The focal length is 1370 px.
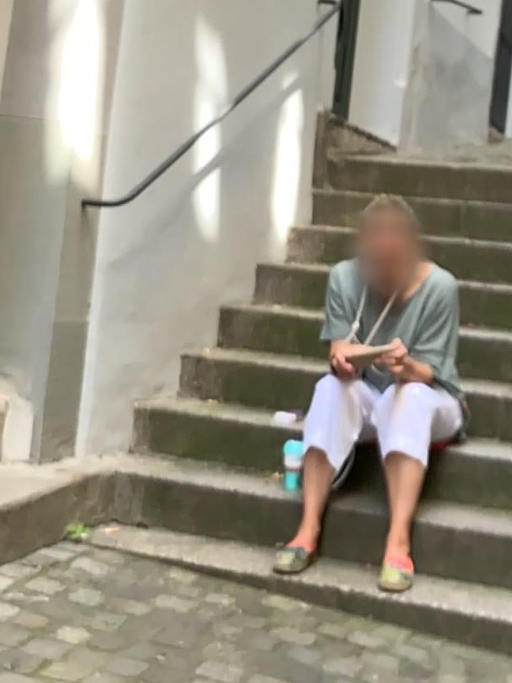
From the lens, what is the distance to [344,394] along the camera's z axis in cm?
399

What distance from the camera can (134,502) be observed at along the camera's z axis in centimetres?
432

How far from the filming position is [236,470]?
4458 mm

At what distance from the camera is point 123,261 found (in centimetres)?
456

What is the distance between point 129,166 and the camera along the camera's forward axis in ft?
15.2

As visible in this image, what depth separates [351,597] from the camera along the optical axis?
12.2ft

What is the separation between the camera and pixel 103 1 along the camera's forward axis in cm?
414

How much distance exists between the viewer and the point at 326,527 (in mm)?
4147

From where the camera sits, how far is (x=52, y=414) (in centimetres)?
435
